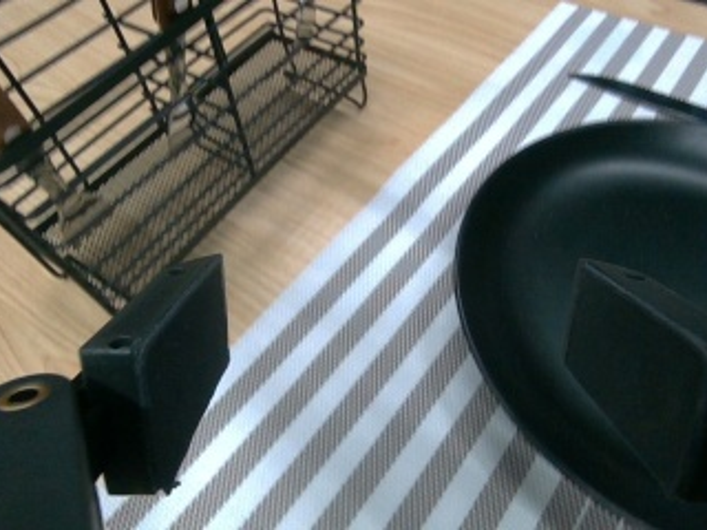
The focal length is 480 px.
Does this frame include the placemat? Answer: Yes.
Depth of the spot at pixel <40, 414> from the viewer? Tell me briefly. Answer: It's about 2.3 inches away.
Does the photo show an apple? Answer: No.
